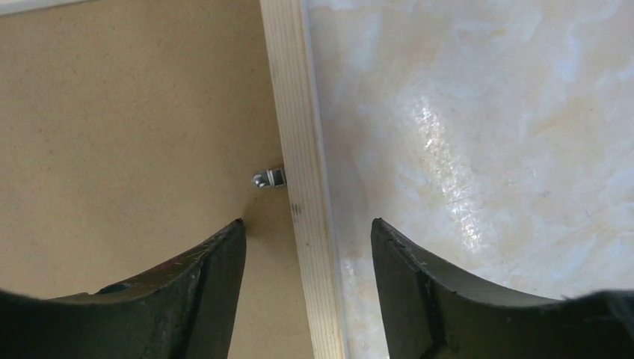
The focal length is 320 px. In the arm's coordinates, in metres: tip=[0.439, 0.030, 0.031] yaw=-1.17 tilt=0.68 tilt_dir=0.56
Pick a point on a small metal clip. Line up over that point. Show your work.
Small metal clip: pixel (267, 179)
Where the gripper would land: (308, 226)
Offset right in the picture ≈ -0.020 m
Offset up in the picture ≈ 0.020 m
Picture right, in the arm's axes = (cos(yaw), sin(yaw)) = (cos(-1.17), sin(-1.17)) = (0.390, -0.921)
Picture up, in the arm's axes = (-sin(yaw), cos(yaw)) = (0.921, 0.390)
Move = offset right × picture right + offset up × picture up = -0.020 × (0.390, -0.921) + 0.020 × (0.921, 0.390) = (0.011, 0.026) m
Target = tip + move = (0.439, 0.030) + (0.011, 0.026) = (0.450, 0.056) m
Distance to move = √(0.011² + 0.026²) = 0.028 m
Lined up before the move (within 0.02 m)? 0.028 ≥ 0.02, so no
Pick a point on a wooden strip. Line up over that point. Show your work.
Wooden strip: pixel (285, 18)
Where the gripper would land: (308, 226)
Offset right in the picture ≈ -0.010 m
Offset up in the picture ≈ 0.089 m
Picture right, in the arm's axes = (cos(yaw), sin(yaw)) = (cos(-1.17), sin(-1.17)) = (0.390, -0.921)
Picture up, in the arm's axes = (-sin(yaw), cos(yaw)) = (0.921, 0.390)
Move = offset right × picture right + offset up × picture up = -0.010 × (0.390, -0.921) + 0.089 × (0.921, 0.390) = (0.078, 0.044) m
Target = tip + move = (0.439, 0.030) + (0.078, 0.044) = (0.517, 0.074) m
Distance to move = √(0.078² + 0.044²) = 0.090 m
Lined up before the move (within 0.02 m)? 0.090 ≥ 0.02, so no
